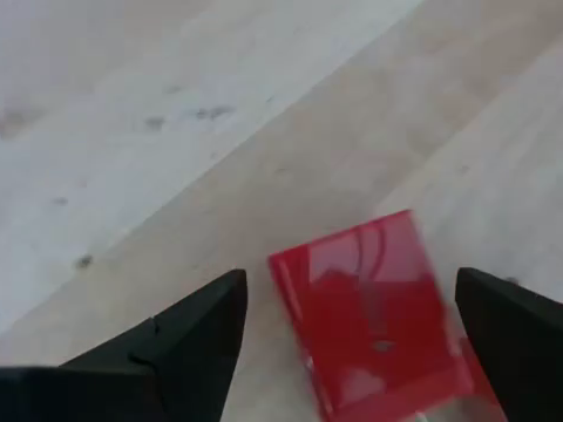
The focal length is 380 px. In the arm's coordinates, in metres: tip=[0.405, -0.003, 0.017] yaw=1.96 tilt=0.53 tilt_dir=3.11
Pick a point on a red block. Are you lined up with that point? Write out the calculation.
Red block: at (377, 311)
Spot straight below the gripper: (350, 281)
Error right in the picture ≈ 0.006 m
Error up in the picture ≈ -0.008 m
Picture right, in the arm's axes = (cos(yaw), sin(yaw)) = (cos(1.96), sin(1.96)) = (-0.379, 0.925)
Picture up, in the arm's axes = (-sin(yaw), cos(yaw)) = (-0.925, -0.379)
Move = error right × picture right + error up × picture up = 0.006 × (-0.379, 0.925) + (-0.008) × (-0.925, -0.379) = (0.005, 0.009) m
Goal = tip + move = (0.405, -0.003) + (0.005, 0.009) = (0.410, 0.006) m
Distance to move = √(0.005² + 0.009²) = 0.010 m
Lined up (within 0.02 m)? 0.010 < 0.02, so yes
